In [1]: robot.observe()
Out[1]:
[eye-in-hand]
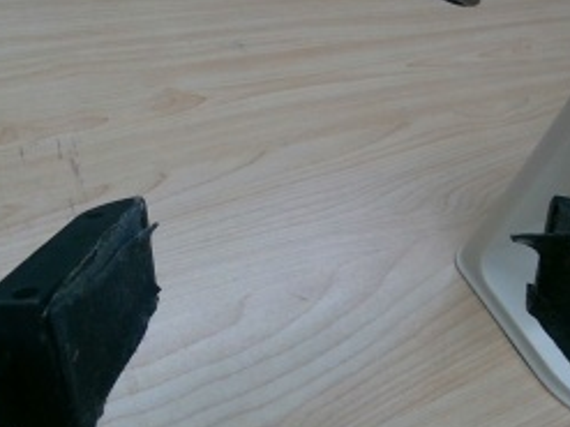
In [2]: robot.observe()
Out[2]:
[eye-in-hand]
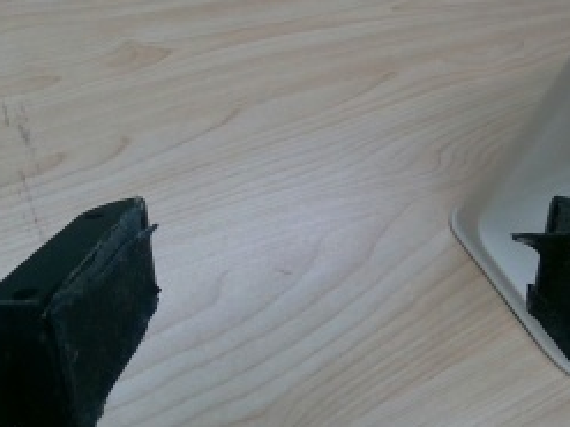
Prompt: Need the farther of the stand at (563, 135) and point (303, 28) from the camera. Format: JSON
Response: {"answer": "point (303, 28)"}

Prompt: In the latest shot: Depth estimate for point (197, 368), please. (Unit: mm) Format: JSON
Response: {"answer_mm": 210}

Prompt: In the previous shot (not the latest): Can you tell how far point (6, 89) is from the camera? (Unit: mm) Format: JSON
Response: {"answer_mm": 338}

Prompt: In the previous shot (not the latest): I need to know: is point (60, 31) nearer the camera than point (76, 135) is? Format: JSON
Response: {"answer": false}

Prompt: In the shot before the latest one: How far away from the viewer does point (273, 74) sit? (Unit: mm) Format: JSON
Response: {"answer_mm": 384}

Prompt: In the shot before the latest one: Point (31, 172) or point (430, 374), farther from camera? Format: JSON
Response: {"answer": "point (31, 172)"}

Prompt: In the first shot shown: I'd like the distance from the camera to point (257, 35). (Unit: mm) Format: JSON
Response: {"answer_mm": 413}

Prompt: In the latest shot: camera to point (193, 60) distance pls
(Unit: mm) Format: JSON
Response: {"answer_mm": 319}

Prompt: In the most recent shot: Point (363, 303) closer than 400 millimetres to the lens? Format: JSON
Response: {"answer": true}

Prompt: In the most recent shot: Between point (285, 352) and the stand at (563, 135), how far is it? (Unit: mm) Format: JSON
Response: {"answer_mm": 150}

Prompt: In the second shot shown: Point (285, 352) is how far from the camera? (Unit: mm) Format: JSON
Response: {"answer_mm": 219}

